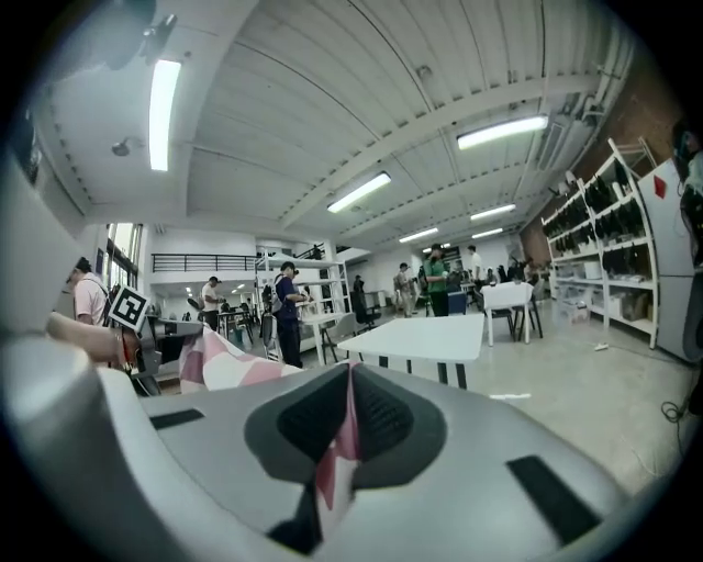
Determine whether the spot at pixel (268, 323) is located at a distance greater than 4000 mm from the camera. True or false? False
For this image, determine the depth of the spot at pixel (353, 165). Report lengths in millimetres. It's about 2079 mm away.
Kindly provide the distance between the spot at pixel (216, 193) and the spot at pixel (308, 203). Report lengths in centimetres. They're about 157 cm apart.
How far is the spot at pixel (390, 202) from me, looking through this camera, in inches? It's 137 in away.
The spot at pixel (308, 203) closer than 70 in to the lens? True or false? False
